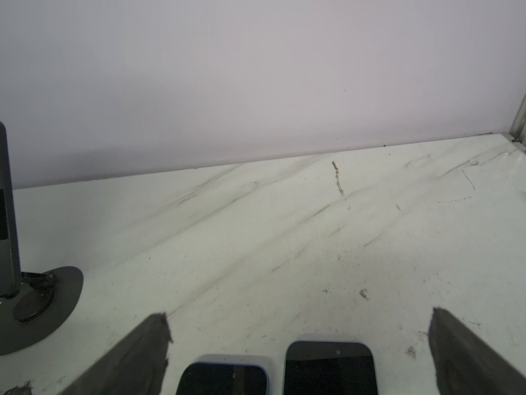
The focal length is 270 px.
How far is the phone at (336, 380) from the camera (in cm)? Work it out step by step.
Real size ≈ 6.9 cm
Edges: (284, 380), (376, 380)
Apparent size = 376 − 284 = 92 px
Distance = focal length × real size / apparent size = 270 × 6.9 / 92 = 20.2 cm
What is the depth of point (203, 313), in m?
0.26
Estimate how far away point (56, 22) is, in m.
0.34
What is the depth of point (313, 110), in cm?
42.9
